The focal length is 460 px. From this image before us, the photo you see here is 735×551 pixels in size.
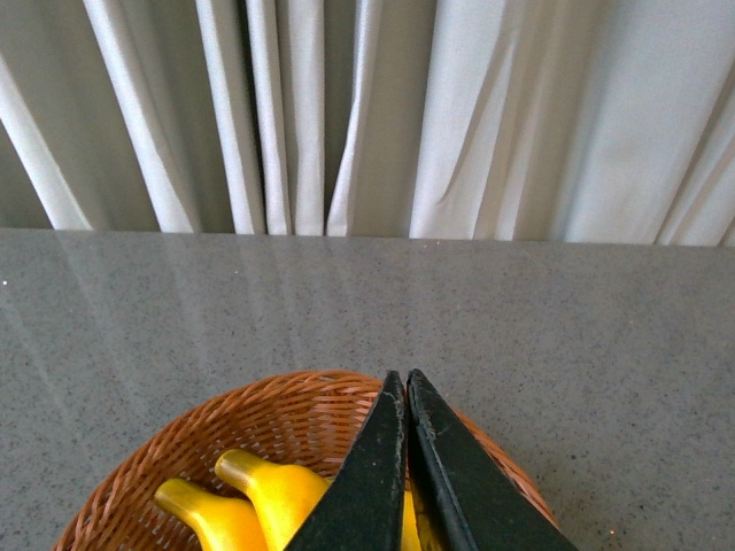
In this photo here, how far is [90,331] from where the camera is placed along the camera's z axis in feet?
1.39

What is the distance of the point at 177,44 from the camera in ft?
1.54

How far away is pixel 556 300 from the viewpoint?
18.08 inches

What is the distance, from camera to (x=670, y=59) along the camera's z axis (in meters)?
0.40

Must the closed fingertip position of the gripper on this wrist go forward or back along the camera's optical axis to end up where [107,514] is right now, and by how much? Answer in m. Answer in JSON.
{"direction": "forward", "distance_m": 0.122}

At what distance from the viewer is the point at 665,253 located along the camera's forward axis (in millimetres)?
529

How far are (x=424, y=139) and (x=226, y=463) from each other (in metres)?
0.36

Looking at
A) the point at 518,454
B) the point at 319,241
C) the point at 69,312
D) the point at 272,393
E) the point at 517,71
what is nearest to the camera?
the point at 272,393

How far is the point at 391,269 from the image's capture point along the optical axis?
1.655 ft

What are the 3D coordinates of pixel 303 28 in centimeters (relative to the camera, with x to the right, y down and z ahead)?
(-5.9, -23.2, 41.6)

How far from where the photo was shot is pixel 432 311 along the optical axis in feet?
1.46

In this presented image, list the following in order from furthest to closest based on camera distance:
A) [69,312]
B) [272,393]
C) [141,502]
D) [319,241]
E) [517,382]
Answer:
1. [319,241]
2. [69,312]
3. [517,382]
4. [272,393]
5. [141,502]

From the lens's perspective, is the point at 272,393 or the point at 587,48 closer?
the point at 272,393

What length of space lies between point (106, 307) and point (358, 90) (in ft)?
1.08

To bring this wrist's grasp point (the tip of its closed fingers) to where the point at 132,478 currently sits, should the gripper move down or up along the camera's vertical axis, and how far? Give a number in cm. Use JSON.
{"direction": "down", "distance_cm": 8.1}

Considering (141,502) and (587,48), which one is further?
(587,48)

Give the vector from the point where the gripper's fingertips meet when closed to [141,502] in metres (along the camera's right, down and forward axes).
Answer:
(-0.128, 0.095, 0.140)

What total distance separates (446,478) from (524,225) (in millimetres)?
518

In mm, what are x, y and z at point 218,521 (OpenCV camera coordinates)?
(-74, 120, 226)

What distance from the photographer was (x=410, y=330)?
0.42 metres

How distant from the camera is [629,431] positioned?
0.33 metres

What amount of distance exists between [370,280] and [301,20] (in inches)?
10.11

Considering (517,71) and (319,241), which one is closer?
(517,71)

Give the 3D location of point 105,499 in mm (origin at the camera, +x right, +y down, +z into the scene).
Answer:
(-134, 112, 232)

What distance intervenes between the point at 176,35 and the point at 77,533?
0.45m

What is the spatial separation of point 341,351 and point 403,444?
1.075ft

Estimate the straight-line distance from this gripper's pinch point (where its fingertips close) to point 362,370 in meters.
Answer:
0.29
